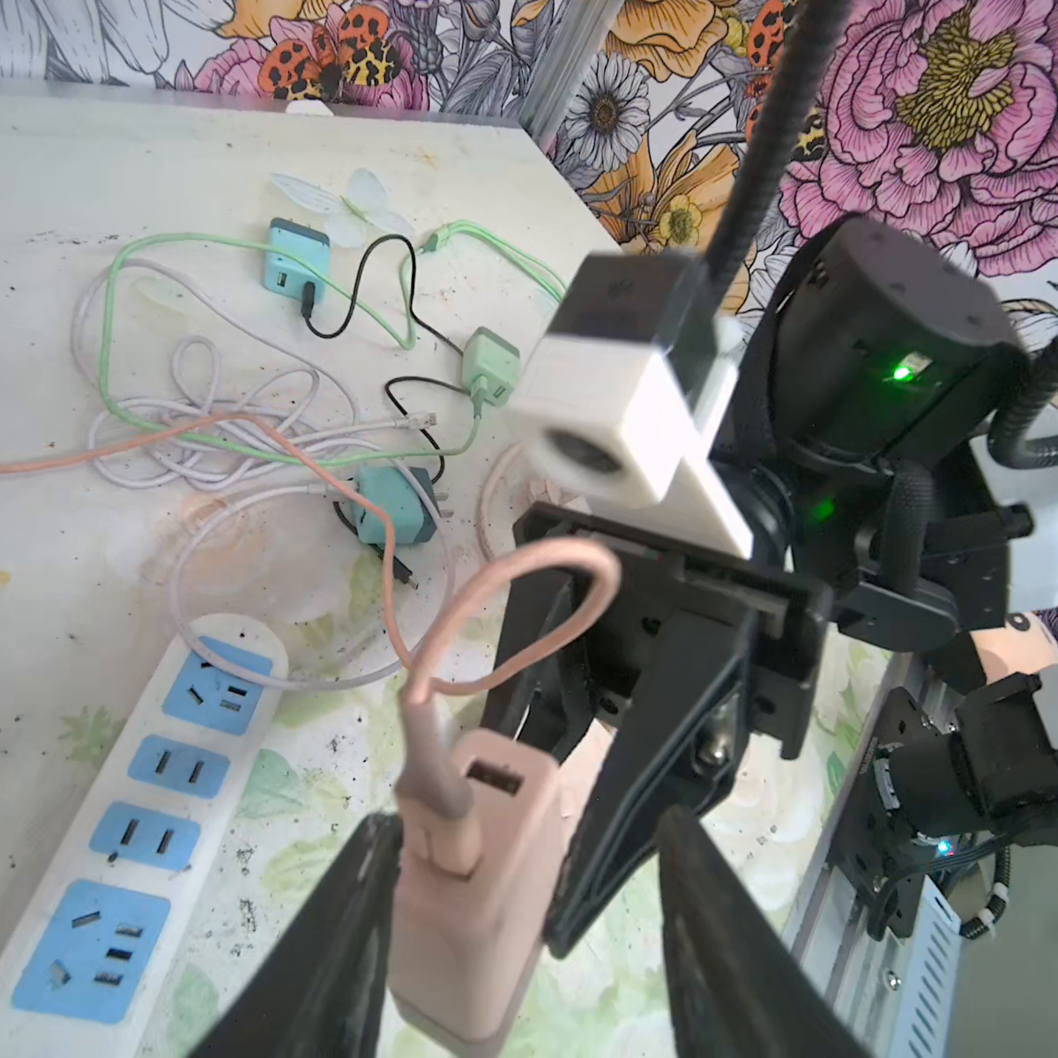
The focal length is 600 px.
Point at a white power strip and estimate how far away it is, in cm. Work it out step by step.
Location: (71, 989)
Opposite edges: (61, 845), (190, 913)
Size in pixels = √((190 − 61)² + (913 − 845)²) = 146 px
Actual size ≈ 5.0 cm
Depth = focal length × actual size ÷ size in pixels = 600 × 5.0 ÷ 146 = 20.5 cm
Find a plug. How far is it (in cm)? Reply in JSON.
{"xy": [465, 920], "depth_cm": 10.5}
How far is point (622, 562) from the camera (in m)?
0.180
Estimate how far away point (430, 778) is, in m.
0.099
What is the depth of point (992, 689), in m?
0.400
